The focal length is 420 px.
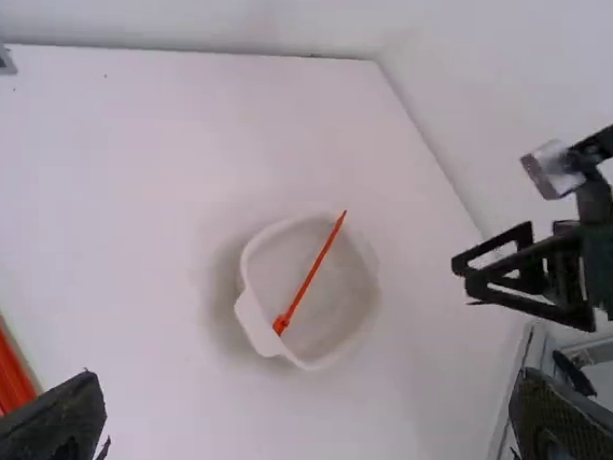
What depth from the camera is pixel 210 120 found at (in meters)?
0.496

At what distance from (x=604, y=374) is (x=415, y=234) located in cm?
52.7

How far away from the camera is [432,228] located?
2.552ft

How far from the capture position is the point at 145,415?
30.5cm

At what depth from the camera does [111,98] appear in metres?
0.412

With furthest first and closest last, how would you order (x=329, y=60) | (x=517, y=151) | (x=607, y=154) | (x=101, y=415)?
(x=517, y=151) > (x=329, y=60) > (x=607, y=154) > (x=101, y=415)

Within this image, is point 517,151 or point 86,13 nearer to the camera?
point 86,13

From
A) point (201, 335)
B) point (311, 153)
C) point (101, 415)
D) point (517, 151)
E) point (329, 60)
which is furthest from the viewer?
point (517, 151)

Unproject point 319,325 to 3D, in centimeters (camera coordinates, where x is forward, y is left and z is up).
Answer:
(46.4, -1.4, -10.6)

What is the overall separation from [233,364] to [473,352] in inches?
18.29

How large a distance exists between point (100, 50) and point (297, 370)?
1.258ft

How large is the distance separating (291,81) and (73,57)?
1.101ft

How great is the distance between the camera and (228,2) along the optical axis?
51.7 cm

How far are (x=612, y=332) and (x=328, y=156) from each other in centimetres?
69.5

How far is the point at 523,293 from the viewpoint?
377mm

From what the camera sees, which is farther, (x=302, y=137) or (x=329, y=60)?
(x=329, y=60)

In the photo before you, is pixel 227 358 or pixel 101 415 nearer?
pixel 101 415

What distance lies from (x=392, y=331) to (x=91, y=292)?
0.377m

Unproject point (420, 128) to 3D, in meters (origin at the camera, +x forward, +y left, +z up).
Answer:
(0.966, -0.261, 0.231)

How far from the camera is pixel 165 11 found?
1.534 ft

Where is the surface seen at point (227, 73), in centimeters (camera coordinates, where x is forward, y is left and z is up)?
(55.8, 10.4, 20.6)

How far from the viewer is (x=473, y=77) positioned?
2.884ft

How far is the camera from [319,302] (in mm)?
480
